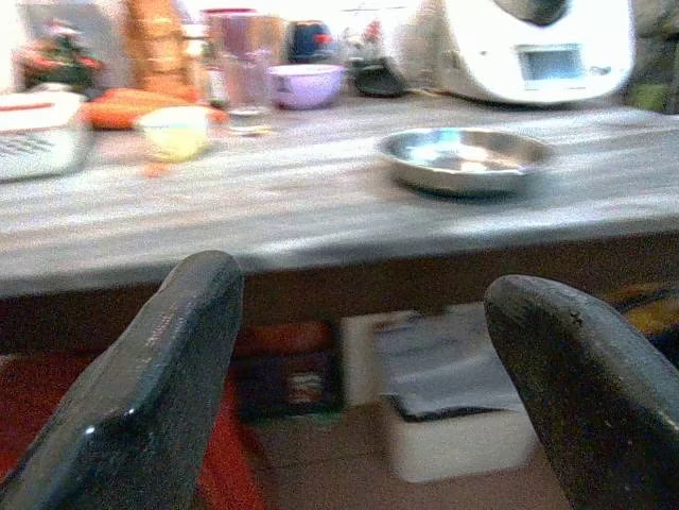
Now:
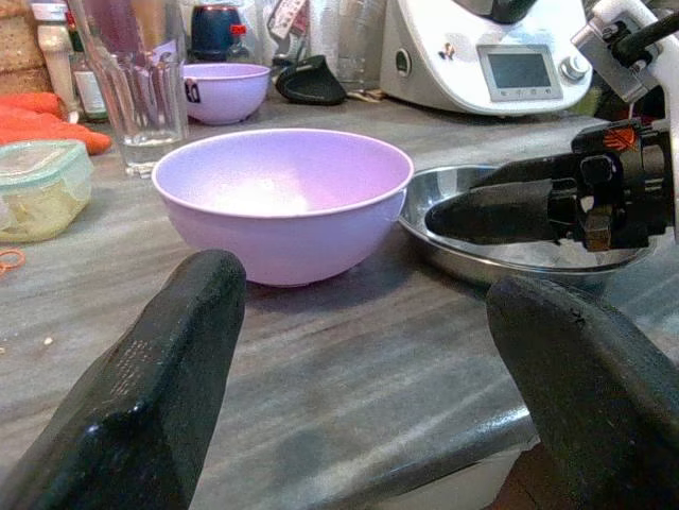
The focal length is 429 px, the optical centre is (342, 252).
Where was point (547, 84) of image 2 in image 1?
[577, 77]
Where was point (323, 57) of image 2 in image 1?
[385, 59]
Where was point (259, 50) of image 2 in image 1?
[343, 55]
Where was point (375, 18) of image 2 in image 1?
[436, 26]
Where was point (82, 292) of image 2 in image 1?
[201, 182]
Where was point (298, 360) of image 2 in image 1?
[310, 209]
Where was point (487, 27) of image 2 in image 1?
[526, 28]
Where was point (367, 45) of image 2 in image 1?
[430, 49]
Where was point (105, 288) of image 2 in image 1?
[214, 181]
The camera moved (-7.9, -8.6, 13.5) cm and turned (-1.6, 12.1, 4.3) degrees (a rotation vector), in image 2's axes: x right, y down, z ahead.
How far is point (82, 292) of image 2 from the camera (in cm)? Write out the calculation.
Same point in image 1: (201, 182)
Lens distortion: small
Corrected for the turn = (201, 182) rotated by (1.6, -12.1, -4.3) degrees = (84, 177)
Disparity in y = 177 - 292 = -115 px
Pixels from centre = 177 - 252 = -75 px
Depth = (focal length * move down - pixels from centre * move ahead) / disparity = (429 * (-8.6) - (-75) * 13.5) / (-115) = (-3689.4 - (-1012.5)) / (-115) = -2676.9 / (-115) = 23.3 cm
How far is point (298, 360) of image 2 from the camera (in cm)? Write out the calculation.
Same point in image 1: (310, 209)
Lens distortion: small
Corrected for the turn = (310, 209) rotated by (1.6, -12.1, -4.3) degrees = (212, 201)
Disparity in y = 201 - 360 = -159 px
Pixels from centre = 201 - 252 = -51 px
Depth = (focal length * move down - pixels from centre * move ahead) / disparity = (429 * (-8.6) - (-51) * 13.5) / (-159) = (-3689.4 - (-688.5)) / (-159) = -3000.9 / (-159) = 18.9 cm
